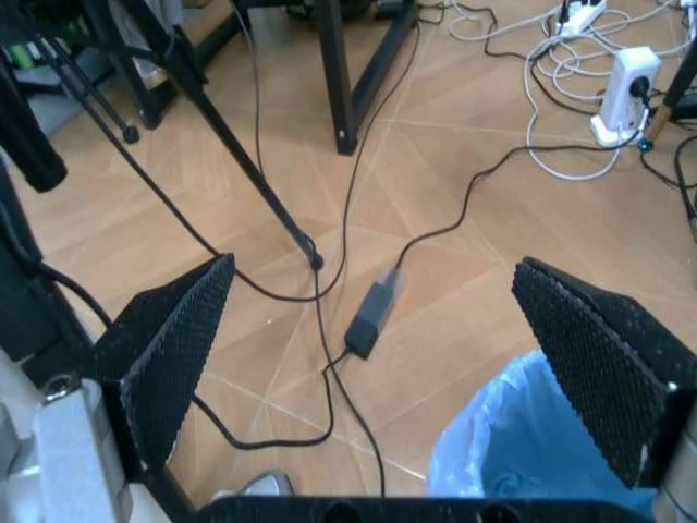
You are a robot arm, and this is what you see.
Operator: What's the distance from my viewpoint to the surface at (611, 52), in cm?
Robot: 114.1
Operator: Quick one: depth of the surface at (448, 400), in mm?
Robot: 645
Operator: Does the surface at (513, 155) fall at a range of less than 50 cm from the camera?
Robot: No.
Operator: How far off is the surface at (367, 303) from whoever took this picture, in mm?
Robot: 755
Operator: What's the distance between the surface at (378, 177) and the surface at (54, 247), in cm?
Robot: 104.5
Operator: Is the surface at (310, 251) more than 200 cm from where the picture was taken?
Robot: No.
